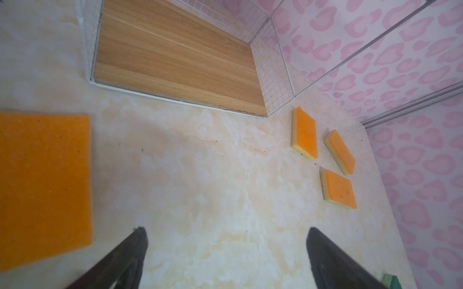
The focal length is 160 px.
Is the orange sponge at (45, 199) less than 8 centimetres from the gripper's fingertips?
no
